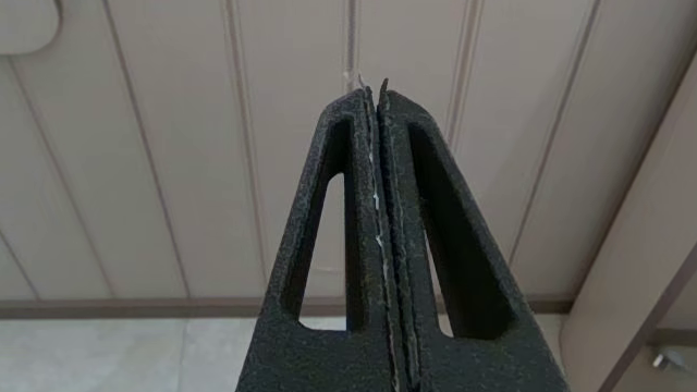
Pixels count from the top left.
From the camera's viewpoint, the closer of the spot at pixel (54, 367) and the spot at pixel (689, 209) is the spot at pixel (689, 209).
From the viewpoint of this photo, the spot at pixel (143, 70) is 76cm away.
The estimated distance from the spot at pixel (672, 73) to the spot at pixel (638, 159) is 14cm.
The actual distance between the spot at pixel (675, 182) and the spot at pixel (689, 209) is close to 5cm.
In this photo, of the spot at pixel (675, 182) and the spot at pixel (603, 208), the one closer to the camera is the spot at pixel (675, 182).
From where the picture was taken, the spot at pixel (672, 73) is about 79cm away.
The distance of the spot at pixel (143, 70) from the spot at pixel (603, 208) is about 62cm.
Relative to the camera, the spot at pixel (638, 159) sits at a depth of 90cm.
